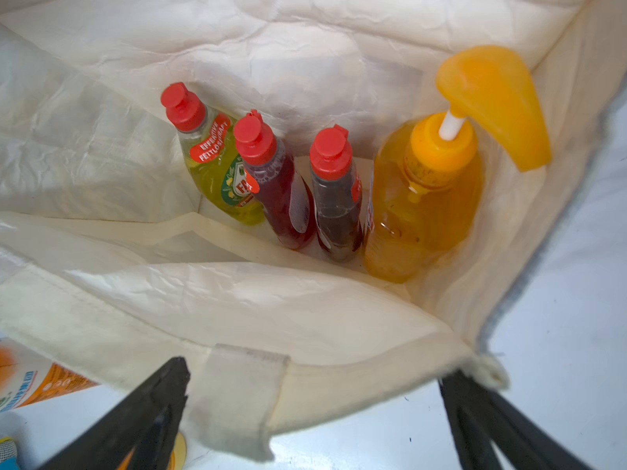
(1) A tight bounding box around the yellow-green bottle at pixel (218, 167) must grow to also include the orange pump bottle at pixel (421, 195). Which side edge has to be pushed outward, the left or right one?
Solution: right
(2) Does the yellow-green bottle at pixel (218, 167) miss out on being the more distant of it and the orange pump bottle at pixel (421, 195) from the lens?
Solution: no
(3) Does the yellow-green bottle at pixel (218, 167) fall short of being as close to the camera as the orange pump bottle at pixel (421, 195)?
Solution: yes
(4) To set a block down between the yellow-green bottle at pixel (218, 167) and the orange pump bottle at pixel (421, 195) in the image, which side of the orange pump bottle at pixel (421, 195) should it go on, right or left?
Solution: left
